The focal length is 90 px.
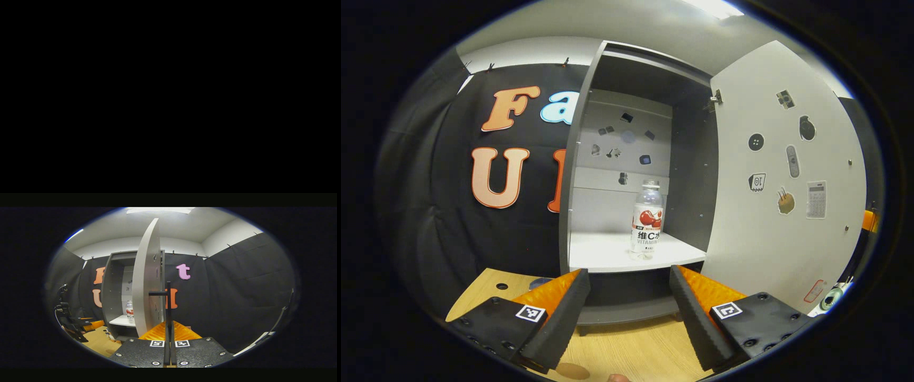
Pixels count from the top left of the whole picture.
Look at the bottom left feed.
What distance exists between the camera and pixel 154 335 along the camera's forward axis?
0.276ft

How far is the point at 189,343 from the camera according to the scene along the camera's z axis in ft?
0.193

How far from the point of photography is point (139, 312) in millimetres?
92

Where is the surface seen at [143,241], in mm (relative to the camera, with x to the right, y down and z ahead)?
(-38, -83, 106)

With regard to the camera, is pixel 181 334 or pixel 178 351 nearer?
pixel 178 351

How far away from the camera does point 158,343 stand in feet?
0.207

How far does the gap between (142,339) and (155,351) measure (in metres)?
0.023

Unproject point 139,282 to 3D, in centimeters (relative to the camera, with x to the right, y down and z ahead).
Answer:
(-3.6, -0.9, 9.5)

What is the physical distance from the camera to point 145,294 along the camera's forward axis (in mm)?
103

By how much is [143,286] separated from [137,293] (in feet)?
0.043

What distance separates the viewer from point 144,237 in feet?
0.358

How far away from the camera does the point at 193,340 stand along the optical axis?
6.3cm

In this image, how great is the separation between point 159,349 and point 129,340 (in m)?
0.031

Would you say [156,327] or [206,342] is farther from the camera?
[156,327]

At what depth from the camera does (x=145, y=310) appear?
0.095m

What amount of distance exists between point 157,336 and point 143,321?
0.025 m

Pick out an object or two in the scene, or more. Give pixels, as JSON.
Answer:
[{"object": "cabinet door", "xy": [145, 279]}, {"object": "bottle", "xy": [129, 312]}]
